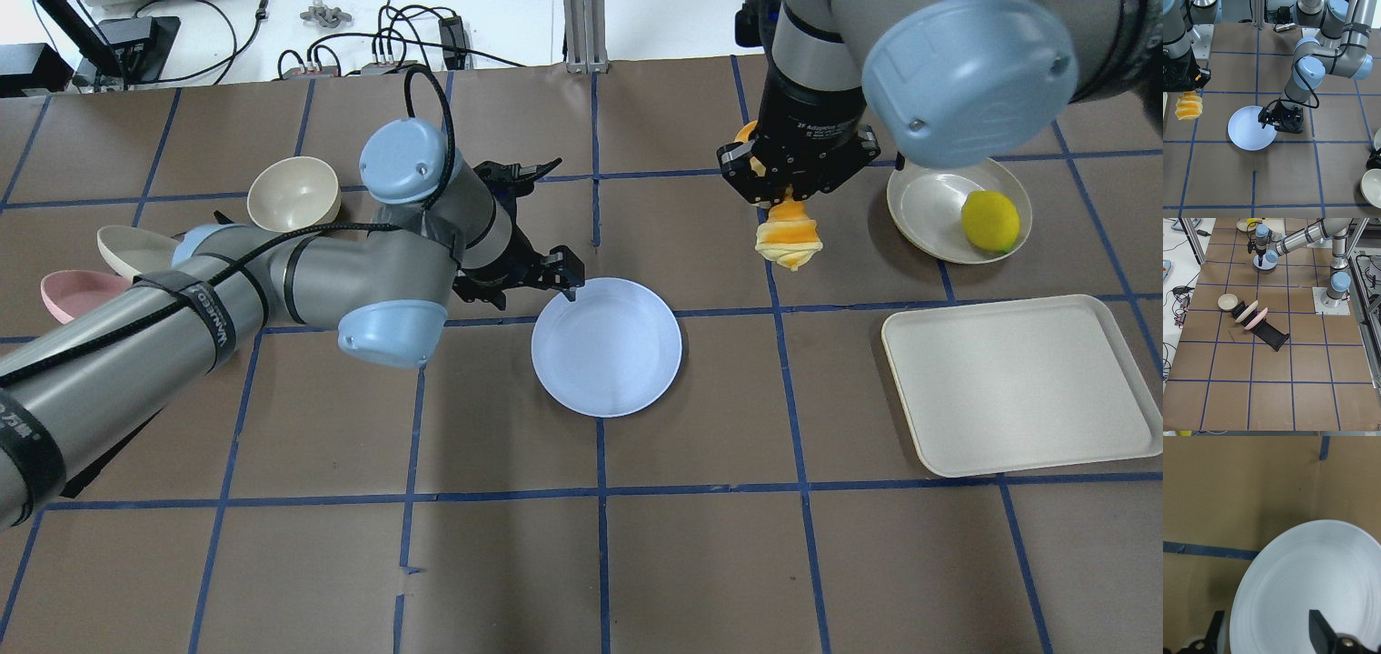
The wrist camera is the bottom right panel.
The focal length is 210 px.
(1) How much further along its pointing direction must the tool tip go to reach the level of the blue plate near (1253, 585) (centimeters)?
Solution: 5.2
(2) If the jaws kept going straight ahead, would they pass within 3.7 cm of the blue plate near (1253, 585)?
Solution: Yes.
